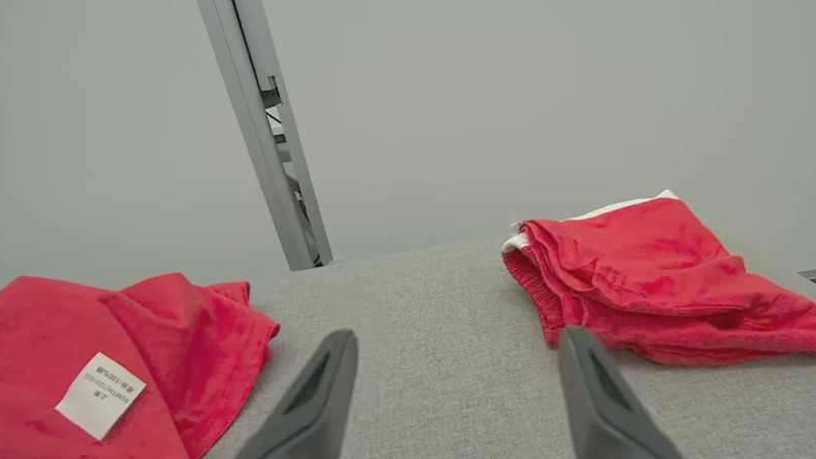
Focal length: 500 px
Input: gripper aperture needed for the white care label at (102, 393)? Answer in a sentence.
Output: In reality, the white care label at (102, 393) is 27 millimetres wide.
